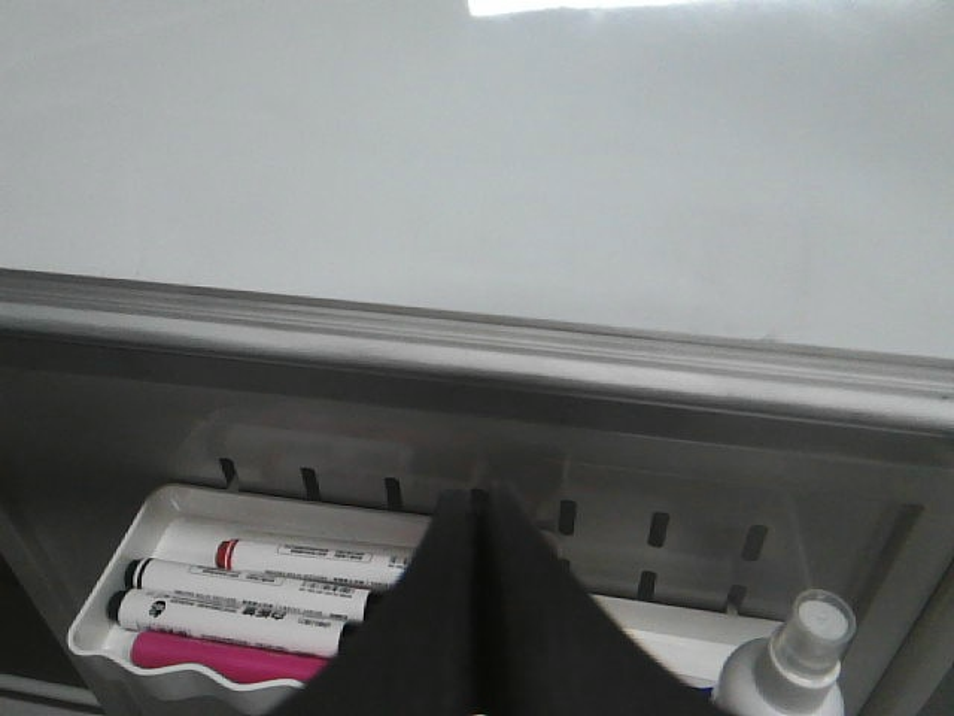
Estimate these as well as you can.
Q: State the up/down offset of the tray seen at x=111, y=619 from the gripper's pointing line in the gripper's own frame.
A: Down: 0.153 m.
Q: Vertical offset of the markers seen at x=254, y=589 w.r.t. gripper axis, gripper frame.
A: Down: 0.141 m.
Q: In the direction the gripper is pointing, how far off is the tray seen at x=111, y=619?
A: About 0.159 m.
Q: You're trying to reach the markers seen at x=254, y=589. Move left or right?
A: Left.
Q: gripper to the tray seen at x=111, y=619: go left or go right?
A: Left.
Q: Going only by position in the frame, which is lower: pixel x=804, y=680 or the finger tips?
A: Pixel x=804, y=680.
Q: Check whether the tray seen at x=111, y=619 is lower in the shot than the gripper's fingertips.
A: Yes.
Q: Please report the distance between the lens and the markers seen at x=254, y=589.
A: About 0.318 m.
